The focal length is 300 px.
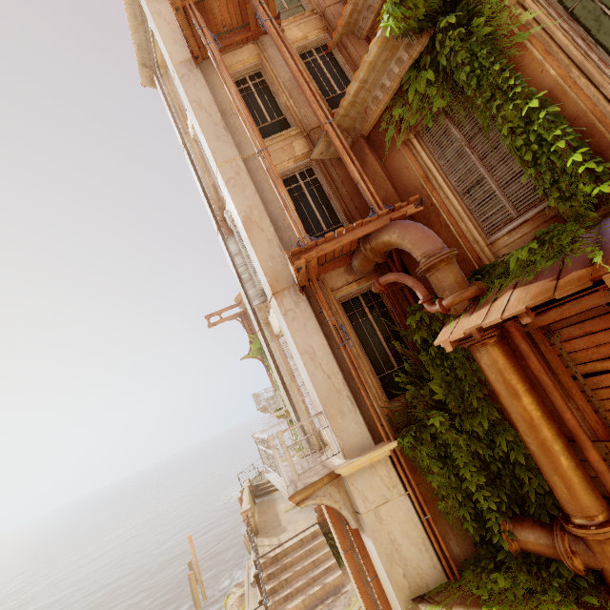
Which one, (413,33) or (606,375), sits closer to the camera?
(606,375)

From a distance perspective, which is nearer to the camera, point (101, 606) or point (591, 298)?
point (591, 298)

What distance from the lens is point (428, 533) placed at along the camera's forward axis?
221 inches

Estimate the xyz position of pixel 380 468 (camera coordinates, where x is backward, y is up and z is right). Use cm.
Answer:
(-597, -320, 148)

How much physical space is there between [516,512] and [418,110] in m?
7.41

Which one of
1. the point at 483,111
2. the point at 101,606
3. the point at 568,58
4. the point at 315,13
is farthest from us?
the point at 101,606

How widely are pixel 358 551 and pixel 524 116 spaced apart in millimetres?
8210

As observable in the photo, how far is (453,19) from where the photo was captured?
4.61 meters

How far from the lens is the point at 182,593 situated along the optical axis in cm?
3177

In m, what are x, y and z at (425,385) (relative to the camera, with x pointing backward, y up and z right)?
(-6.34, -1.67, 2.50)

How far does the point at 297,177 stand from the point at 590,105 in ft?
19.7

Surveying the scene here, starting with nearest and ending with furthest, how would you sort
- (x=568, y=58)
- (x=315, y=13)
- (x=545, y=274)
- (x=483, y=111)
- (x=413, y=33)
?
(x=545, y=274), (x=568, y=58), (x=483, y=111), (x=413, y=33), (x=315, y=13)

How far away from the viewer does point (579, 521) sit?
415 cm

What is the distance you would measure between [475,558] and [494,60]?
8.20 meters

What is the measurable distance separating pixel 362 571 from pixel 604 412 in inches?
267

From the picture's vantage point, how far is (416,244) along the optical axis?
5238mm

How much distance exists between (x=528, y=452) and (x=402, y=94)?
265 inches

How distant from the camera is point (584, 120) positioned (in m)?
3.89

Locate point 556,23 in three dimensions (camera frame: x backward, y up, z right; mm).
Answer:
(-4082, 3770, 3361)

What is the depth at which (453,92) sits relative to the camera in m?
5.14

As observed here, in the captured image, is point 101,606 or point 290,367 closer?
point 290,367

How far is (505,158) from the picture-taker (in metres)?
4.95

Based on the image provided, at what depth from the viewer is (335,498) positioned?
6008mm
